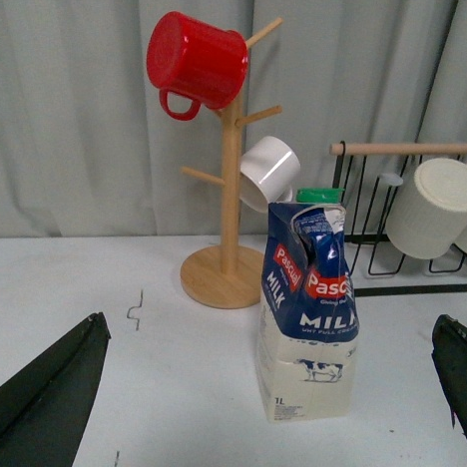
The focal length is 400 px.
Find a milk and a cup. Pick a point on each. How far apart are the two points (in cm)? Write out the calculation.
Milk: at (309, 326), depth ≈ 28.5 cm
Cup: at (197, 60), depth ≈ 33.3 cm
Offset across the image ≈ 22.8 cm
Depth offset = 33.3 - 28.5 = 4.8 cm
Straight-line distance = √(offset across the image² + depth offset²) = √(22.8² + 4.8²) = 23.3 cm
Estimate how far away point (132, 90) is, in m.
0.478
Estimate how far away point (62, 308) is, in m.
0.477
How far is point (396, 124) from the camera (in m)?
0.518
